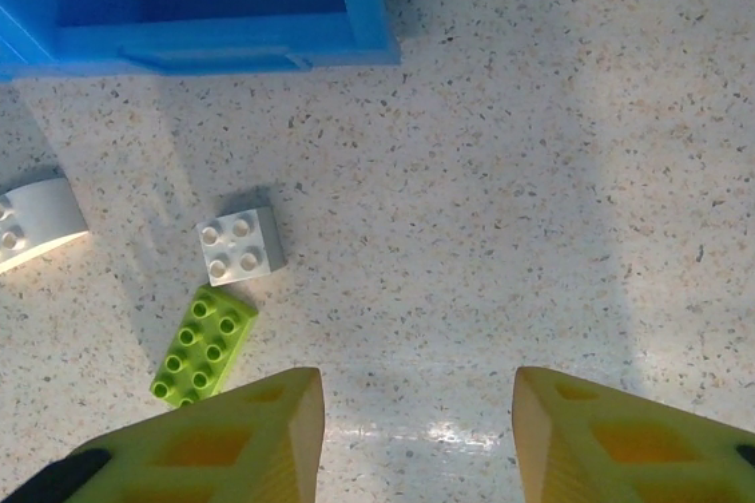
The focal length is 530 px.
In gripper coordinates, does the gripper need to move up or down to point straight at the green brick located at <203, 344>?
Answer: down
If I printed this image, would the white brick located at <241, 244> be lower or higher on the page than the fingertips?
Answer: higher
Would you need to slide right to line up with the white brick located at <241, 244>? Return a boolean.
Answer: false
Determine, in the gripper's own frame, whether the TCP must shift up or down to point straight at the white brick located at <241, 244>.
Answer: down
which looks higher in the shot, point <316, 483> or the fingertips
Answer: the fingertips
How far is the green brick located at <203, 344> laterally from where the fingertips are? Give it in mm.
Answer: left 105 millimeters
